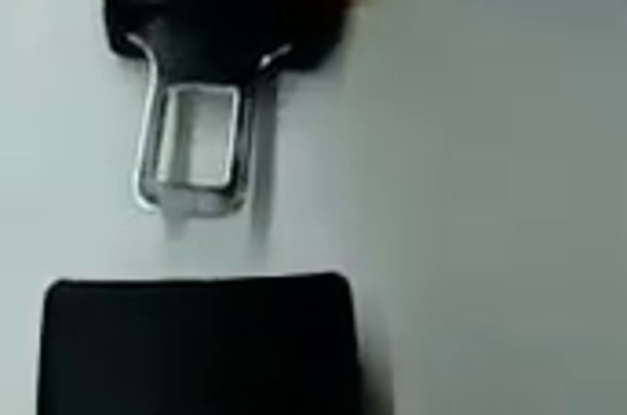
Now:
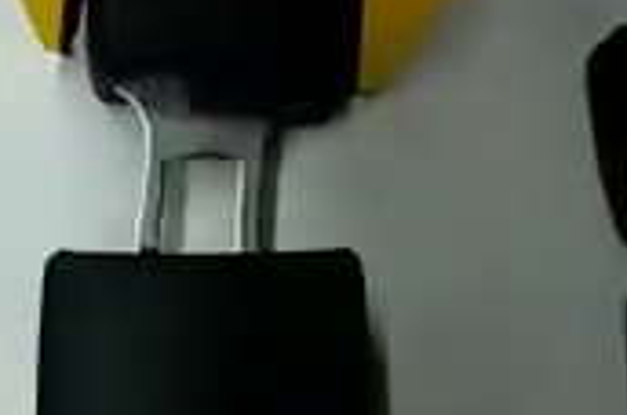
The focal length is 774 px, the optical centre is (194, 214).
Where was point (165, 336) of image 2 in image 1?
moved
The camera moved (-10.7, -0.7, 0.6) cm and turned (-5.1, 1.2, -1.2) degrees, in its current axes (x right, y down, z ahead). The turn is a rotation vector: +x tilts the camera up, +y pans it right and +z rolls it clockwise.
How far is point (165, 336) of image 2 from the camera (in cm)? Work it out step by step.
Match in image 1: it moved, so can't triangulate
Depth by eye: about 11.1 cm
